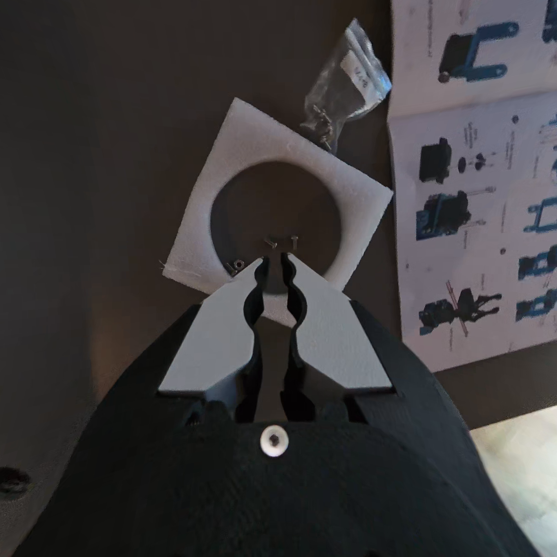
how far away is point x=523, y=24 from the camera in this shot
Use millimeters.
Close to 146 millimeters.
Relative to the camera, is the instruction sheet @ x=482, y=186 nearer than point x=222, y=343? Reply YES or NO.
NO
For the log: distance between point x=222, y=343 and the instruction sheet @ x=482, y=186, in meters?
roughly 0.221 meters
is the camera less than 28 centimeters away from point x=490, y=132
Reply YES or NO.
YES
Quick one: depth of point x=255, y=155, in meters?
I'd estimate 0.143 meters.
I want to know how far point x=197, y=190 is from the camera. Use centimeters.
It's about 14.4 centimeters away.
